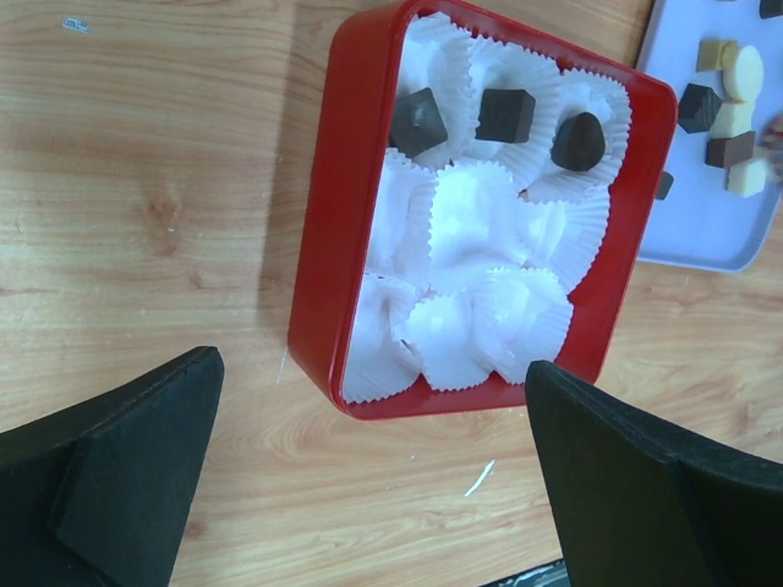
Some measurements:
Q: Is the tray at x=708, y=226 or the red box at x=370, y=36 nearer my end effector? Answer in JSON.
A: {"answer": "red box"}
